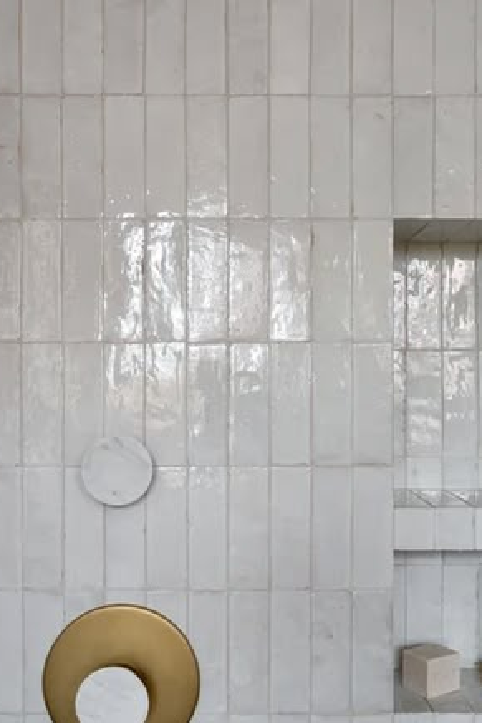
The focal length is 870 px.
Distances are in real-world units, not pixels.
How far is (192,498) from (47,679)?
11.8 inches

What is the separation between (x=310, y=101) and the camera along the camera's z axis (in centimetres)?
117

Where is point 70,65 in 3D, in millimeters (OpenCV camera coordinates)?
(-222, -383, 1166)

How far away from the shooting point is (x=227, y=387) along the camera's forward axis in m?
1.15

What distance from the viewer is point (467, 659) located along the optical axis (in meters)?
1.33

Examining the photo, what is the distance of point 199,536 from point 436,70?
68 centimetres

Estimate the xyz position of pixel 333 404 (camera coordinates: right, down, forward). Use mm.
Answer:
(122, 58, 1149)

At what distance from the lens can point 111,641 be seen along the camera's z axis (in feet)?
3.63

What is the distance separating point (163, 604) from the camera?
1125 millimetres

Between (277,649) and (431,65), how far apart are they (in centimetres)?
79

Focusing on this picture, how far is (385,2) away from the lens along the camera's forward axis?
118 cm

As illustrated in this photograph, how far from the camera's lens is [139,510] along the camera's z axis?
44.6 inches

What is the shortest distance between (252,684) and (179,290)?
0.53 meters

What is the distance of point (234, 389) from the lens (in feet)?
3.77

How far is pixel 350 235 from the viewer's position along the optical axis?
1.16 m

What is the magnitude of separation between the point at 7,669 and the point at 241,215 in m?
0.67

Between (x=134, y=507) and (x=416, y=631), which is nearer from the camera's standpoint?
(x=134, y=507)

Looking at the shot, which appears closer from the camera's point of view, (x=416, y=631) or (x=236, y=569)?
(x=236, y=569)

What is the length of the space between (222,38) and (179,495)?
0.60m

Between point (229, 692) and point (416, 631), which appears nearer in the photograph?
point (229, 692)

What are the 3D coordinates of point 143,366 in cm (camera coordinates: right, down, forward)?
(-13, 1, 115)
